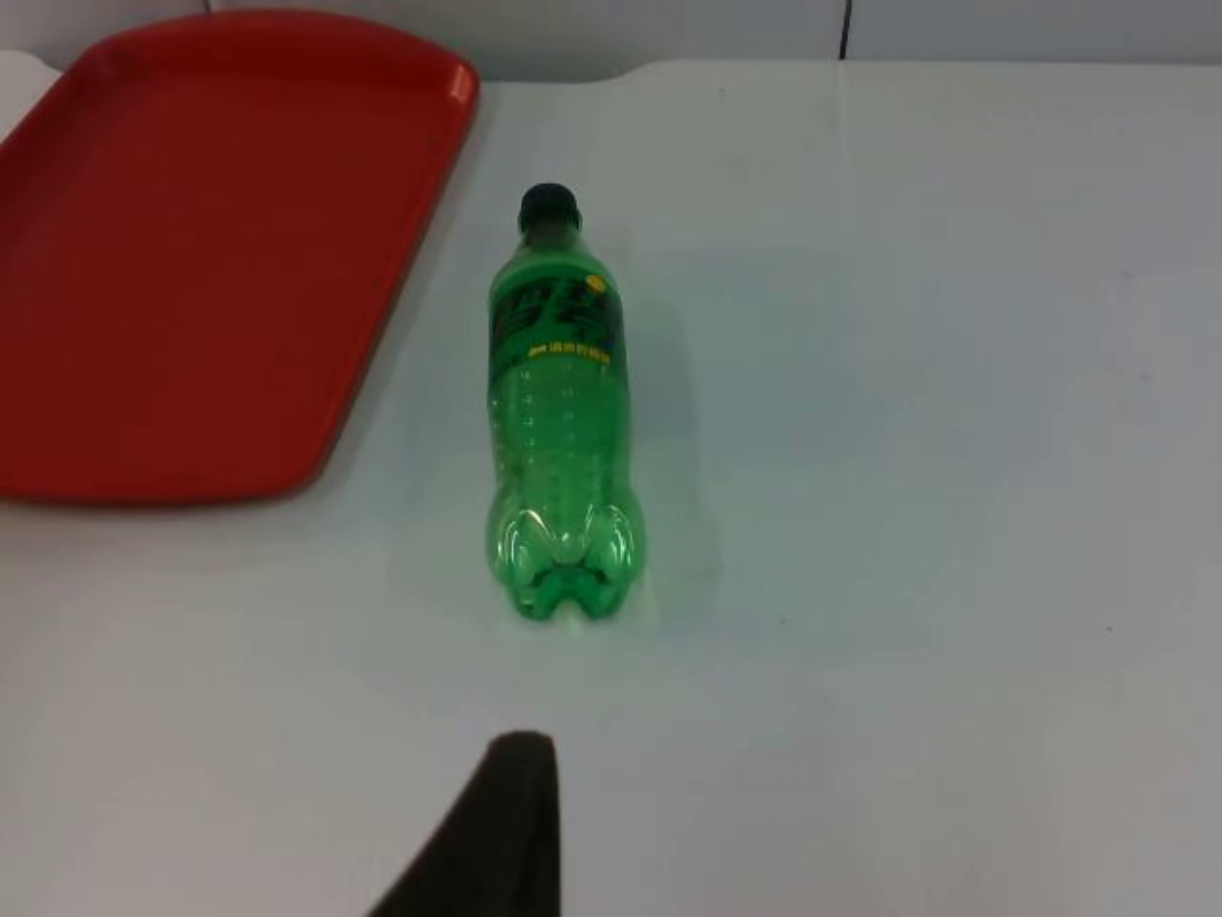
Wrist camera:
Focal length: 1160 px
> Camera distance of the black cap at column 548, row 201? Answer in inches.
Depth: 22.6in.
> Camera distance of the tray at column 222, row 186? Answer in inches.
Depth: 25.7in.
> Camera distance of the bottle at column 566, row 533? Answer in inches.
Depth: 17.2in.
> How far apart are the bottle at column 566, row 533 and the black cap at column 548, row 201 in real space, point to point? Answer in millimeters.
Around 209mm.
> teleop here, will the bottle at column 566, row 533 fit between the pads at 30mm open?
Nope
